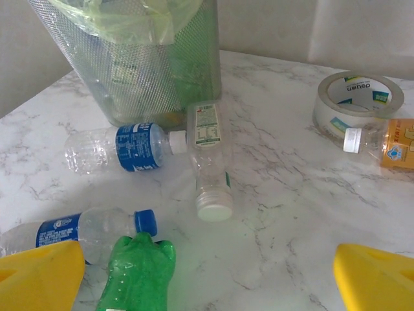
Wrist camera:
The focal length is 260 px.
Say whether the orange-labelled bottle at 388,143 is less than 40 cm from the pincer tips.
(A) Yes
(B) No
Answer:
A
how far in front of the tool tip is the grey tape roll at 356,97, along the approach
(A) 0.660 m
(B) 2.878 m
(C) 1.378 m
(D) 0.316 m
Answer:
D
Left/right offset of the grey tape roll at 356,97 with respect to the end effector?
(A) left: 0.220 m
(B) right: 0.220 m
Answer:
B
